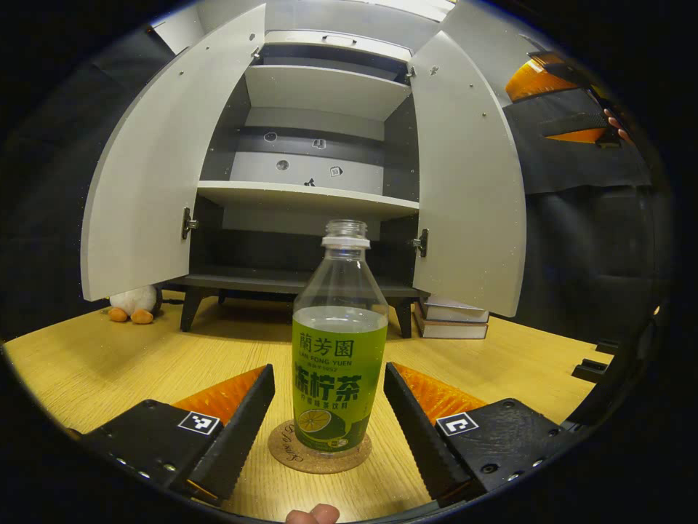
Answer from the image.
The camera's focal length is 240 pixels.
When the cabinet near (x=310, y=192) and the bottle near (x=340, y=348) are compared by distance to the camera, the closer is the bottle.
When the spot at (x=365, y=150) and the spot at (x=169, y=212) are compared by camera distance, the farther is the spot at (x=365, y=150).
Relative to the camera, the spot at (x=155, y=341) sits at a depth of 26.8 cm.
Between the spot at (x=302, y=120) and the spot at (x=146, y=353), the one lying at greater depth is the spot at (x=302, y=120).
